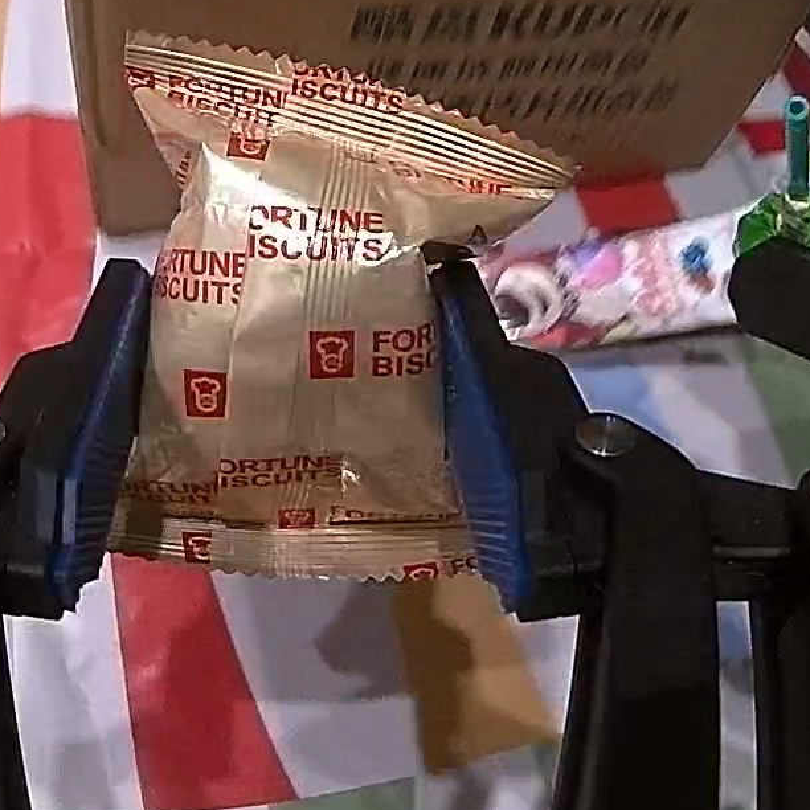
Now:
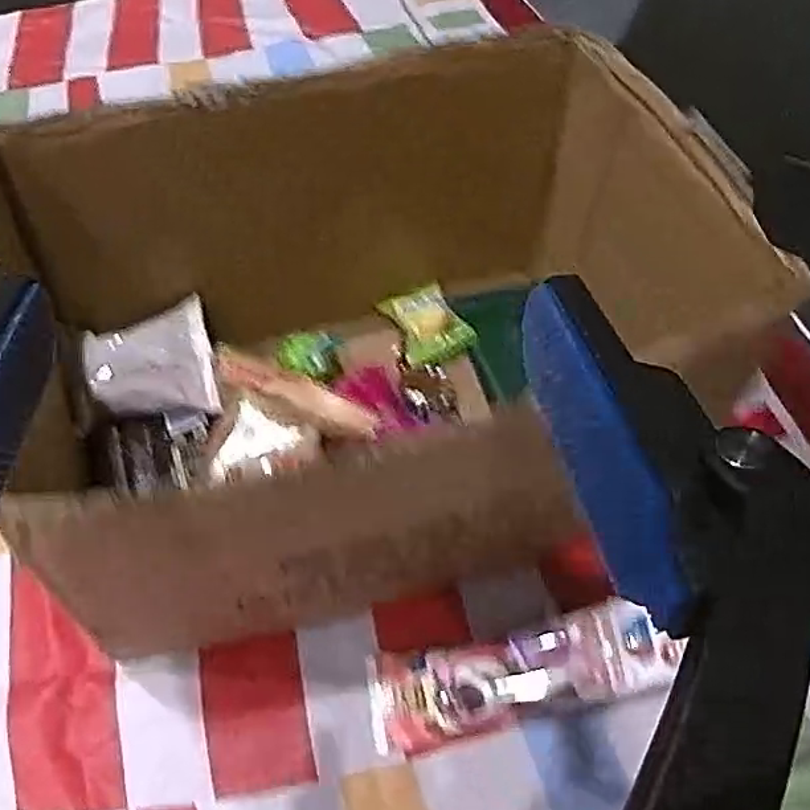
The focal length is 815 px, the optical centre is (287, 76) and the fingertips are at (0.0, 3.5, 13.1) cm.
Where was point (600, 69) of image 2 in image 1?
out of view
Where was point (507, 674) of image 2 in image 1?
[561, 288]
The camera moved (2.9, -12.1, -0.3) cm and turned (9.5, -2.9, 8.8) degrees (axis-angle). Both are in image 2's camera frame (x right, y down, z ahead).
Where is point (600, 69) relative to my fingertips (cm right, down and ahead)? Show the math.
Same point in image 1: out of view, so can't triangulate
Depth by eye ≈ 29.2 cm
Right of the camera ≈ 11.8 cm
Down from the camera ≈ -0.3 cm
Offset = (right, down, depth) - fingertips = (11.8, -0.3, 29.2) - (0.0, 3.5, 13.1) = (11.8, -3.8, 16.1) cm
Is that point where the fingertips would close? no
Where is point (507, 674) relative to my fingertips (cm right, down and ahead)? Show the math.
Same point in image 1: (561, 288)
Lens distortion: too large to triangulate
Depth by eye ≈ 21.9 cm
Right of the camera ≈ 7.6 cm
Down from the camera ≈ 20.7 cm
Offset = (right, down, depth) - fingertips = (7.6, 20.7, 21.9) - (0.0, 3.5, 13.1) = (7.6, 17.2, 8.8) cm
Is that point where the fingertips would close? no
